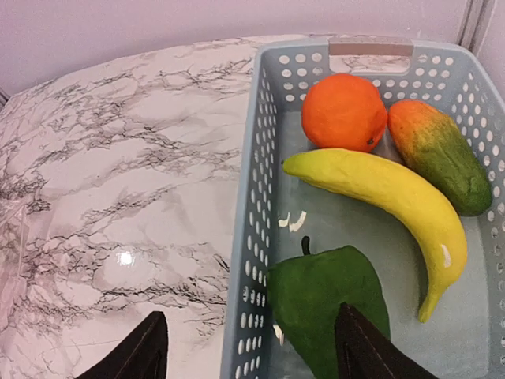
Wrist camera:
The banana is at a depth of 16.2cm.
To be level with the orange, the gripper must still advance 13.3cm.
The vertical component of the orange's offset from the gripper axis, in the wrist image, is 5.3cm up.
Centering the claw on the green-and-orange fruit at (434, 149) means moving it 14.3cm to the right and 3.8cm up.
To line up with the banana, the gripper must shift right.
In the pointing direction, the distance still to close between the jaws and the green-and-orange fruit at (434, 149) is 10.5cm.
To bring the fingertips to the light blue slotted basket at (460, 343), the gripper must move 16.8cm to the right, 8.5cm down and 1.2cm forward.
